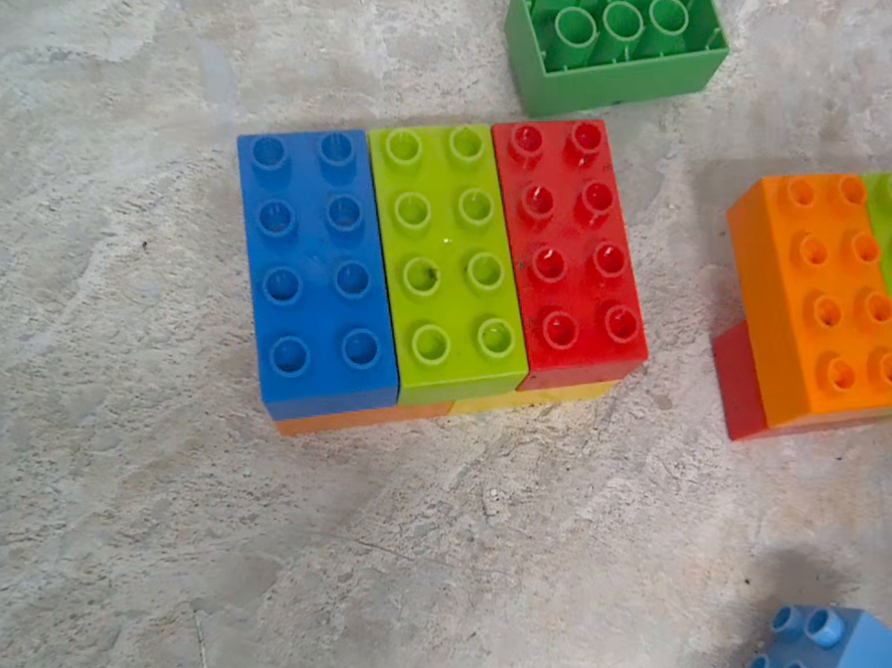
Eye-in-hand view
Operator: If a printer prints this photo starting from its top edge, which of the blue lego brick near (x=321, y=303) or the green brick near (x=434, y=167) gets printed first?
A: the green brick
B: the blue lego brick
Robot: A
Operator: Which side should I shove the orange-lime-red block near (x=818, y=303) from, right or left, so it slides out of the frame across the closer side edge?
A: right
B: left
Robot: B
Operator: If the blue lego brick near (x=321, y=303) were pushed sideways until it fit snugly against the orange-lime-red block near (x=818, y=303), which way would it travel in the photo, left or right?
A: left
B: right
Robot: B
Operator: Once the picture is rotated 180 degrees, which would have the larger top-origin y pixel value, the green brick near (x=434, y=167) or the blue lego brick near (x=321, y=303)?
A: the blue lego brick
B: the green brick
Robot: B
